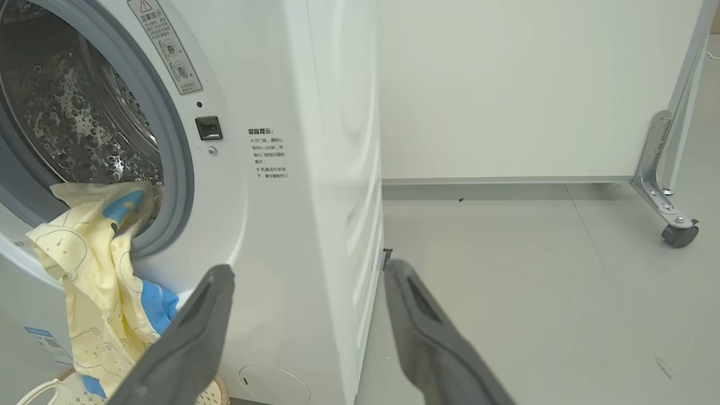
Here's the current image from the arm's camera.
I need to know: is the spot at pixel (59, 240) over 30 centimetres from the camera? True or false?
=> True
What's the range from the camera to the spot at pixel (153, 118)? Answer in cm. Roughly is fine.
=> Roughly 34 centimetres.
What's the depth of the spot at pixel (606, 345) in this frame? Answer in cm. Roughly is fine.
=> Around 67 centimetres.
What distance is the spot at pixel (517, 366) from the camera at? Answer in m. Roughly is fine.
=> 0.64 metres.
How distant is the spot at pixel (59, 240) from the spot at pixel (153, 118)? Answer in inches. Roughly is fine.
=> roughly 8 inches
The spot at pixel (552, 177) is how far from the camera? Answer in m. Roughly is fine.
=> That's 0.98 metres.
